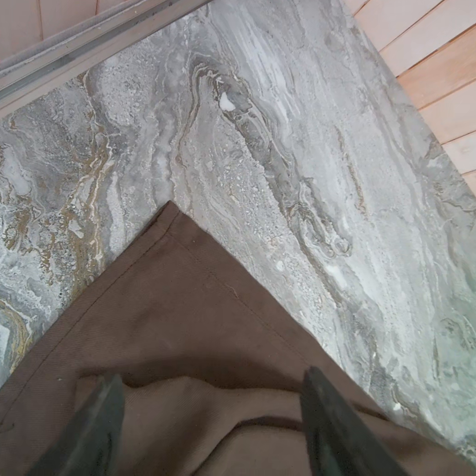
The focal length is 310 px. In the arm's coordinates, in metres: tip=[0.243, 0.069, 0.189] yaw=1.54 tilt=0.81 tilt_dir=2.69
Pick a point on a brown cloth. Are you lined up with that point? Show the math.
Brown cloth: pixel (176, 322)
Spot straight below the gripper: (120, 332)
Gap right in the picture: about 0.049 m
Gap up in the picture: about 0.006 m
Picture right, in the arm's axes = (cos(yaw), sin(yaw)) = (cos(1.54), sin(1.54)) = (0.031, 1.000)
Picture up, in the arm's axes = (-sin(yaw), cos(yaw)) = (-1.000, 0.031)
Move = gap right * picture right + gap up * picture up = 0.049 * (0.031, 1.000) + 0.006 * (-1.000, 0.031) = (-0.004, 0.049) m
New position = tip + move = (0.243, 0.069) + (-0.004, 0.049) = (0.239, 0.118) m
Length of the move = sqrt((-0.004)^2 + 0.049^2) = 0.049 m
Lined up (within 0.02 m)? 0.049 >= 0.02, so no
